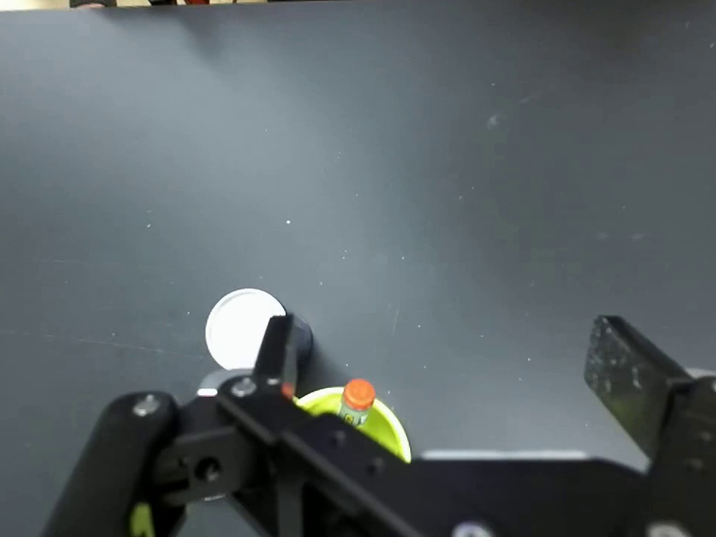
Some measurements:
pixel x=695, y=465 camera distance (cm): 9
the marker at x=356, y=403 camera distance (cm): 30
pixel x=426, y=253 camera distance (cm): 44
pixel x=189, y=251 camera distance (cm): 45
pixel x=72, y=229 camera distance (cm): 46
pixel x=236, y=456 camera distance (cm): 11
